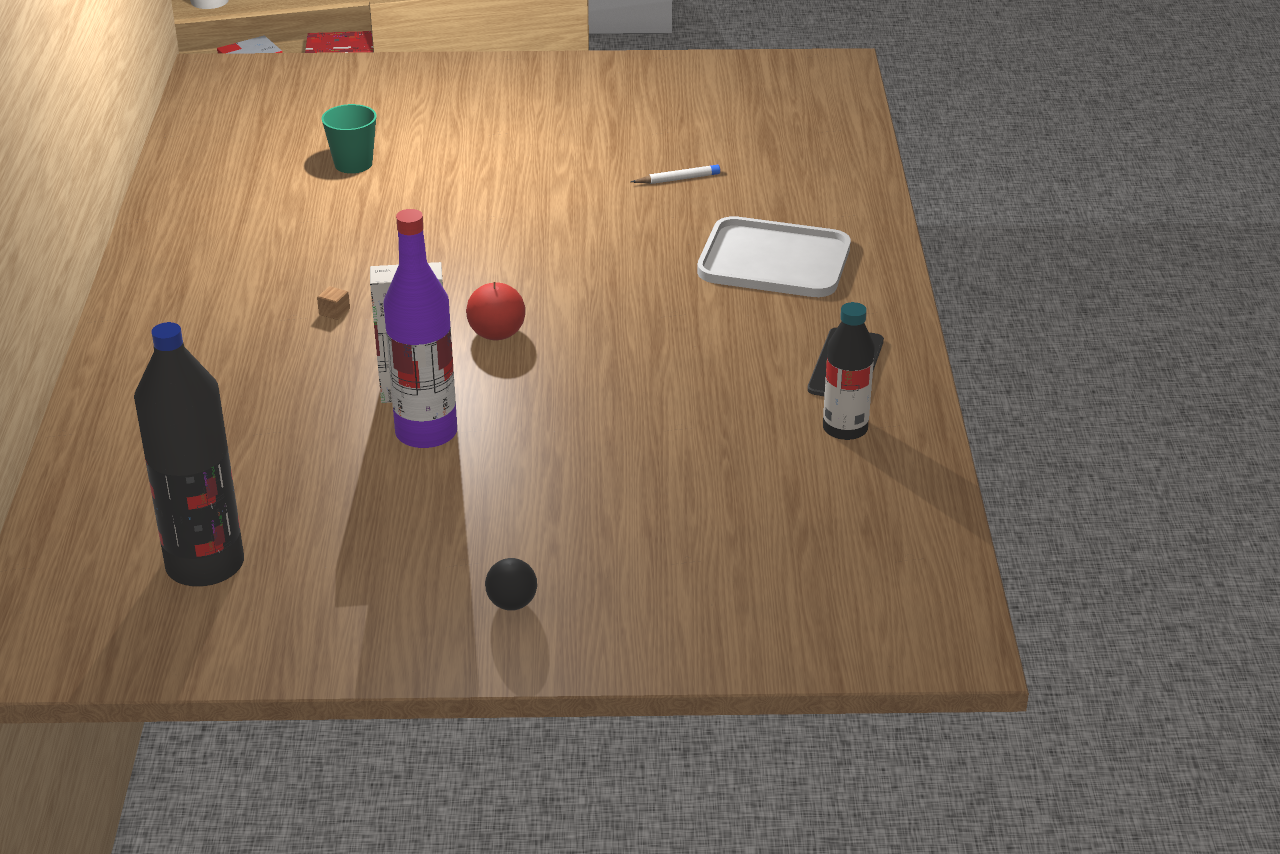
### quick check: the marker near (679, 174) or the ball near (511, 584) closer to cam?
the ball

### Which is closest to the camera between the block near (333, 303) and the spot at (483, 103)?
the block near (333, 303)

### what is distance of the spot at (159, 362) to the camera
roughly 2.13 m

### Estimate how far from the lens the tray near (774, 256) is.
roughly 2.82 m

### Along the viewing direction, how far away is the spot at (215, 547)?
roughly 2.25 m

### Which of the spot at (311, 43) and the spot at (155, 625) is at the front, depth-wise?
the spot at (155, 625)

### Estimate how far from the lens the spot at (240, 733) is.
roughly 3.03 m

